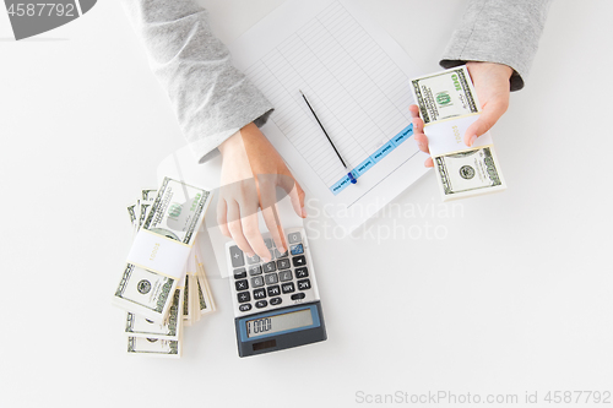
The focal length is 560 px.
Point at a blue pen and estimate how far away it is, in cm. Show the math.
Location: (329, 140)
Endpoints: (299, 90), (354, 183)
Size in the image = sqrt((354 - 299)^2 + (183 - 90)^2) = 108 px
Physical size ≈ 12.8 cm
Depth = focal length * physical size / size in the image = 560 * 12.8 / 108 = 66.4 cm
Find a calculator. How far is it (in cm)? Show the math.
Location: (275, 297)
Endpoints: (269, 233), (276, 349)
Size in the image = sqrt((276 - 269)^2 + (349 - 233)^2) = 116 px
Physical size ≈ 13.4 cm
Depth = focal length * physical size / size in the image = 560 * 13.4 / 116 = 64.7 cm
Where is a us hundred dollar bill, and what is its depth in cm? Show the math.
Location: (172, 226)
Endpoints: (136, 314), (188, 185)
Size in the image = sqrt((188 - 136)^2 + (314 - 185)^2) = 139 px
Physical size ≈ 15.9 cm
Depth = focal length * physical size / size in the image = 560 * 15.9 / 139 = 64.1 cm
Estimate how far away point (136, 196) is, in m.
0.674
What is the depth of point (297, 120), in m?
0.673
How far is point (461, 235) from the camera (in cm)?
65.3
